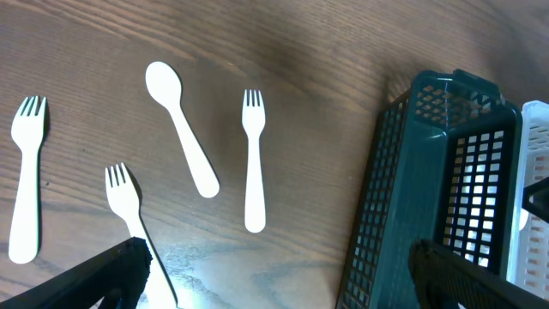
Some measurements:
Query: Moving the black basket seen at (437,196) which way, left or right, would make it less off-centre in the picture?
Result: left
Query: If you stood beside the camera facing the same way as the lens, which side is the white basket seen at (528,262) on, right or left?
Result: right
Query: Of the right or left border of the picture, which does the black basket seen at (437,196) sit nearer to?
Result: right
